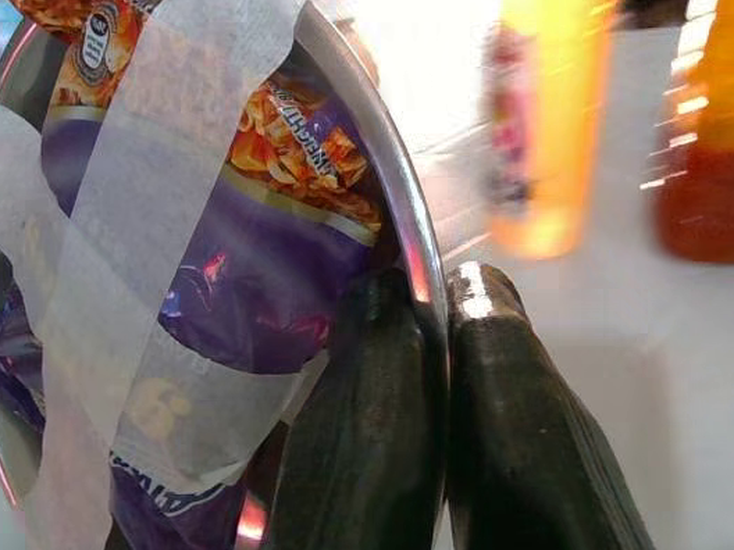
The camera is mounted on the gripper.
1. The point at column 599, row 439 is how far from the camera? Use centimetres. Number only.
6.2
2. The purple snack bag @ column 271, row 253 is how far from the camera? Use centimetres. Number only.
10.4
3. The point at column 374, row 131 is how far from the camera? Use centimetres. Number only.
8.9
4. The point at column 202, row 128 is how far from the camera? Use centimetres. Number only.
10.3
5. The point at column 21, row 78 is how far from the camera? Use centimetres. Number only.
15.0
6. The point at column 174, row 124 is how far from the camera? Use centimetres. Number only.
10.6
